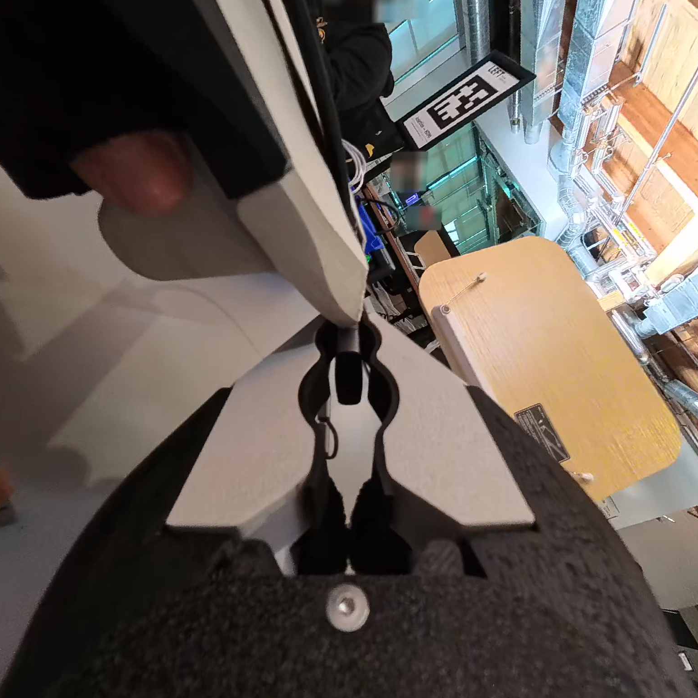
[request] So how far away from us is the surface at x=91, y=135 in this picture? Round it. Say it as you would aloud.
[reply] Seven centimetres
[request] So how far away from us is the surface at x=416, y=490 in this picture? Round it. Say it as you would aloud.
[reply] Seven centimetres
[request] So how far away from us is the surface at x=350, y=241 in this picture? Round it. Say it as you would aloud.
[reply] Ten centimetres
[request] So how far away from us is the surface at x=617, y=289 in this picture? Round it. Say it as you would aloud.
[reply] Four hundred forty-seven centimetres
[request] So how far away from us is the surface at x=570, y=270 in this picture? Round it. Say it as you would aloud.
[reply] Fifty-one centimetres
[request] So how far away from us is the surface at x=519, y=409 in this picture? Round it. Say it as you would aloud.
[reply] Forty-four centimetres
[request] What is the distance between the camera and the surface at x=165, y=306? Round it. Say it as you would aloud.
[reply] Twenty-two centimetres
